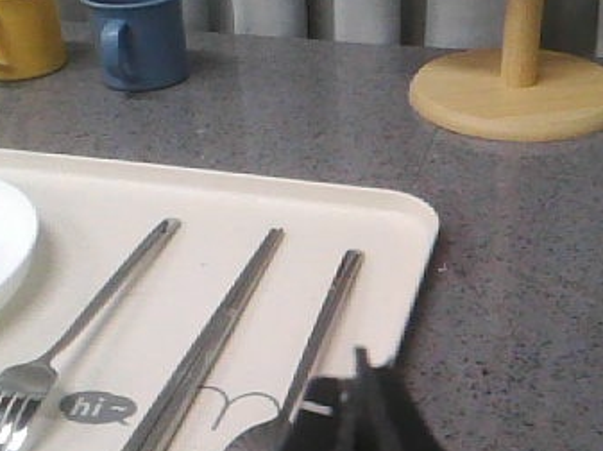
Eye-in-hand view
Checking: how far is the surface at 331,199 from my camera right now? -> about 49.0 cm
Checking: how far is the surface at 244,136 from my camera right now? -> about 58.4 cm
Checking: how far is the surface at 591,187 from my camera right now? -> about 50.6 cm
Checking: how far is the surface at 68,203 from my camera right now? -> about 50.9 cm
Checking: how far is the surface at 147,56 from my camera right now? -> about 64.6 cm
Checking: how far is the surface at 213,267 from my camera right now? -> about 44.5 cm
